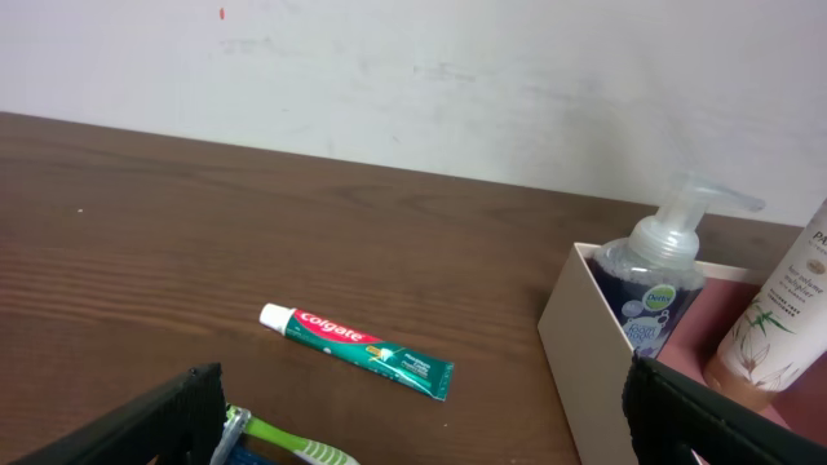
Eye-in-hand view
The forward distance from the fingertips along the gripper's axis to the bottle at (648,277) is 17.2 cm.
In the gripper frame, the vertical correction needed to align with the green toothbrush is 14.1 cm down.
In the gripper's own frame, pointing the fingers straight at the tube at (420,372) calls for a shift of 0.3 cm to the right and 14.7 cm down.
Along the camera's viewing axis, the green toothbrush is 23.9 cm out.
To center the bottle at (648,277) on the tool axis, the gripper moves 15.8 cm to the right and 8.0 cm down.
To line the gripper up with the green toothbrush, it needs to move 7.0 cm to the left.
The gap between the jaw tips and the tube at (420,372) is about 21.1 cm.
